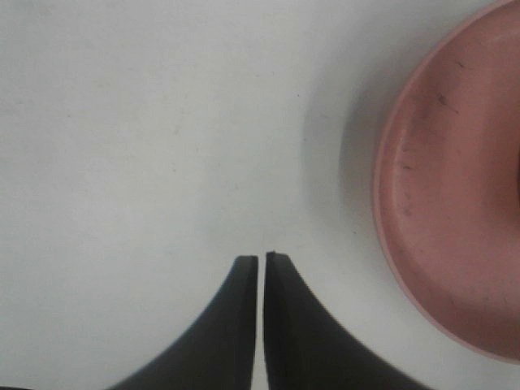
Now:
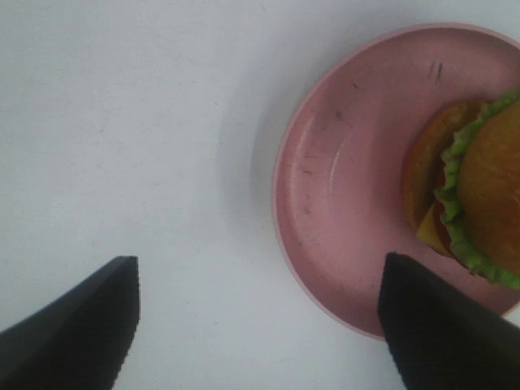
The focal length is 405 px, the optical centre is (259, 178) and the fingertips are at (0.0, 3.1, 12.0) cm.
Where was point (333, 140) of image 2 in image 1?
[436, 130]
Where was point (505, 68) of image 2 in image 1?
out of view
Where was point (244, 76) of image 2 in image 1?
[330, 62]
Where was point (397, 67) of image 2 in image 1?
[512, 39]
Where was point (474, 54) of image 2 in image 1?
out of view
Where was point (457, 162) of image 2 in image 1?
out of view
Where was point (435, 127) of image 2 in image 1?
out of view
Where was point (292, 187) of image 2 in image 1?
[393, 187]
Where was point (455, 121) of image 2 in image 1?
out of view
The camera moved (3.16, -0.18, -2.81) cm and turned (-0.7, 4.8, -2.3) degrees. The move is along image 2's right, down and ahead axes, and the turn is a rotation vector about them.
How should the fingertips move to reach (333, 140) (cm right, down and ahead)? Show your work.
Same point in image 1: (436, 130)
Lens distortion: small
Without the rotation = (436, 130) rotated by (0.7, -4.8, 2.3) degrees = (399, 133)
Disparity in x = 399 − 333 = 66 px
Pixels from centre = 399 − 259 = 140 px
Depth = (focal length × move right − pixels from centre × move ahead) / disparity = (405 × 3.16 − 140 × (-2.81)) / 66 = (1279.8 − (-393.4)) / 66 = 1673.2 / 66 = 25.4 cm
Right of the camera = (x − centre x) × depth / focal length = (333 − 259) × 25.4 / 405 = 4.6 cm
Down from the camera = (y − centre y) × depth / focal length = (140 − 178) × 25.4 / 405 = -2.4 cm
Offset = (right, down, depth) − fingertips = (4.6, -2.4, 25.4) − (0.0, 3.1, 12.0) = (4.6, -5.5, 13.4) cm
Between the fingers? no
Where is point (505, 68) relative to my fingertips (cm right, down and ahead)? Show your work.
Same point in image 1: out of view, so can't triangulate
Depth by eye ≈ 25.6 cm
Right of the camera ≈ 15.4 cm
Down from the camera ≈ -6.9 cm
Offset = (right, down, depth) − fingertips = (15.4, -6.9, 25.6) − (0.0, 3.1, 12.0) = (15.4, -10.0, 13.6) cm
Between the fingers? no
